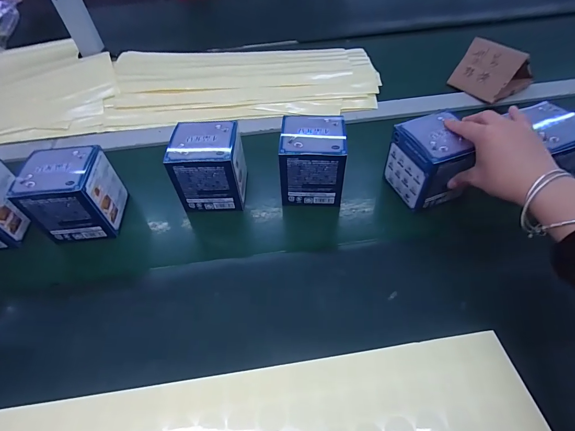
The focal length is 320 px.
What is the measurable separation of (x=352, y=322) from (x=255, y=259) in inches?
5.29

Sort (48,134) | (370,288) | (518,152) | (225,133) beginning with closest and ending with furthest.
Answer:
(518,152) → (370,288) → (225,133) → (48,134)

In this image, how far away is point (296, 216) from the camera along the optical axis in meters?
0.46

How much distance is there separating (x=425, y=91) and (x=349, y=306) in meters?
0.47

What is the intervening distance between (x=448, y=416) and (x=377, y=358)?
2.83 inches

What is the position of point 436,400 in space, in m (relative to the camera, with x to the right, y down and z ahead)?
(0.133, 0.166, 0.289)

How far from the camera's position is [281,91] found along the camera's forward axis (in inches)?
23.69

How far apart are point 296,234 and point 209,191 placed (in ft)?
0.44

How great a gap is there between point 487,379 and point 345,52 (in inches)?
25.11

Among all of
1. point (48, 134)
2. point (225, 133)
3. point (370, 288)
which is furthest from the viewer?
point (48, 134)

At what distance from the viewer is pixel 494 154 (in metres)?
0.32

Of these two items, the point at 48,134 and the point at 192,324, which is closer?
the point at 192,324

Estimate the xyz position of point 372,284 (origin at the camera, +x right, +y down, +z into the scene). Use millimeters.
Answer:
(97, 79, 369)

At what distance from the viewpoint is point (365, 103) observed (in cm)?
57.3

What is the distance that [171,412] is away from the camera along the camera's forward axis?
0.30 m

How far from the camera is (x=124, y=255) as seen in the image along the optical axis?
0.44 m

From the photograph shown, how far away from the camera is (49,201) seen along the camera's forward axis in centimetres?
36.8

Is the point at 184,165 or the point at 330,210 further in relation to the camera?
the point at 330,210

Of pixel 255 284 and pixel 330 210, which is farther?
pixel 330 210

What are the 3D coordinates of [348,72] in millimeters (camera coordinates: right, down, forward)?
(116, -272, 612)

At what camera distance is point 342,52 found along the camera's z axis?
0.69 m

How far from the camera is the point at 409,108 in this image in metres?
0.58

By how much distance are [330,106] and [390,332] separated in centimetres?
39.5
